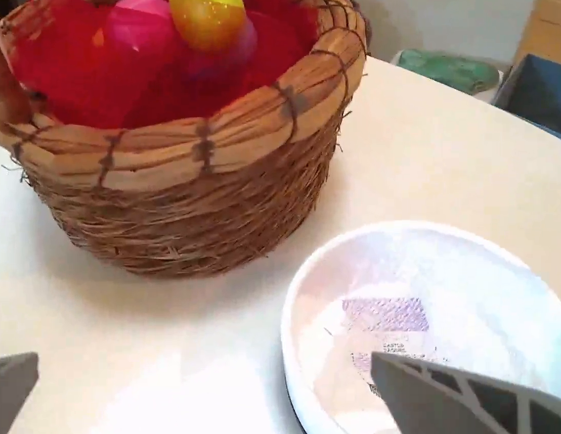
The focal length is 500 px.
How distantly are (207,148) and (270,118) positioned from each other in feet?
0.10

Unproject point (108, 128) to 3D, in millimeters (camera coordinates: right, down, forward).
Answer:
(-83, -44, 235)

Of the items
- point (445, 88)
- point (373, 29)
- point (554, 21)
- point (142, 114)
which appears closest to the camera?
point (142, 114)

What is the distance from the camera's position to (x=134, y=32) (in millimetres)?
234

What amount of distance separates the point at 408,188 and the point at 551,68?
1396 millimetres

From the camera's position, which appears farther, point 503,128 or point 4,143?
point 503,128

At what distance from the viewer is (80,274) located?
30.2 centimetres

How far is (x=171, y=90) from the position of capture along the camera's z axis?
0.812 ft

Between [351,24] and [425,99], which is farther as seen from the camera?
[425,99]

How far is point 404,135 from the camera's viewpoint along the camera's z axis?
42.1 cm

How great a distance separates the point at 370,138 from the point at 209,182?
218mm

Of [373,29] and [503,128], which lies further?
[373,29]

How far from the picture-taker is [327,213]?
13.96 inches

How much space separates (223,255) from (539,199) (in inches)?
9.55

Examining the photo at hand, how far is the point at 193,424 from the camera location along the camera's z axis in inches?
9.55

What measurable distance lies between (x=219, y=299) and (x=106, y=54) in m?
0.15

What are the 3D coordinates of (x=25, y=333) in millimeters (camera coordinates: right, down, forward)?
(-147, 68, 269)

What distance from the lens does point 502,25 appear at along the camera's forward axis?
142.5 centimetres

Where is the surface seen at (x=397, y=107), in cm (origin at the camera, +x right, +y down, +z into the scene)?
(10.5, -9.6, 45.0)

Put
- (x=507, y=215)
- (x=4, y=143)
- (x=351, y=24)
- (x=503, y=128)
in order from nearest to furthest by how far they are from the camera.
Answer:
(x=4, y=143) < (x=351, y=24) < (x=507, y=215) < (x=503, y=128)

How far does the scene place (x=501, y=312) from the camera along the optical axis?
26.9 cm

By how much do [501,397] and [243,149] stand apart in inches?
6.14

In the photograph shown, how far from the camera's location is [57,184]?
0.24m
